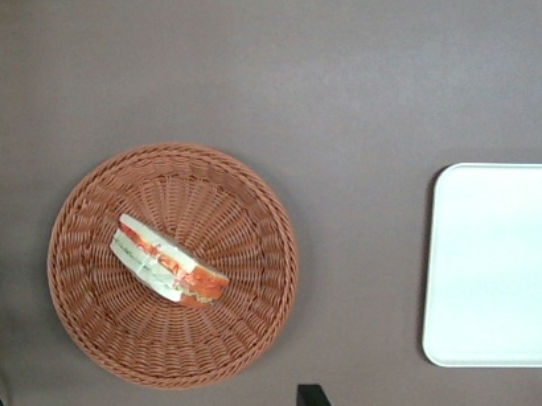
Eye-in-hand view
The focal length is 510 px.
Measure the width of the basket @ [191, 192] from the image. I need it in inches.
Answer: 11.5 inches
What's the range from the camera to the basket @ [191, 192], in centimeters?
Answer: 62.9 centimeters
